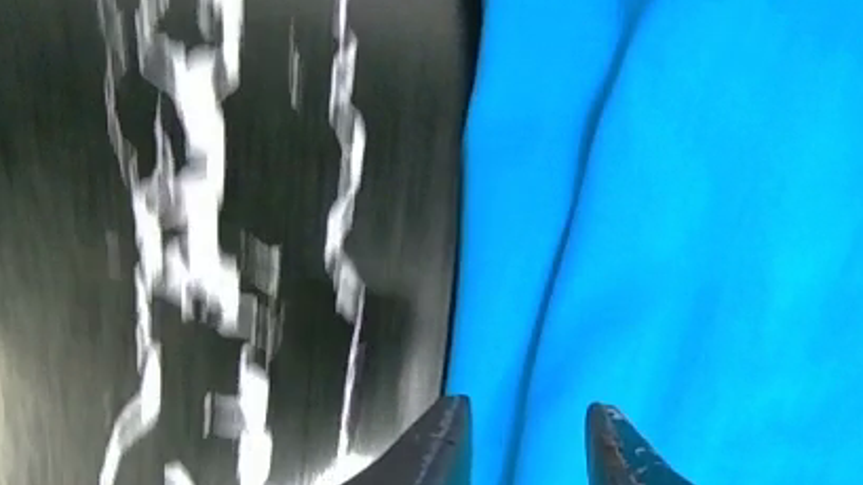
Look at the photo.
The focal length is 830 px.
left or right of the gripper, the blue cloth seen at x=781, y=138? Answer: From what I can see, right.
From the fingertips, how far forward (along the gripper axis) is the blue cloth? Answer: The blue cloth is 0.129 metres ahead.
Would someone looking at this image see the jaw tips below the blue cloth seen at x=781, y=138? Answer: Yes.
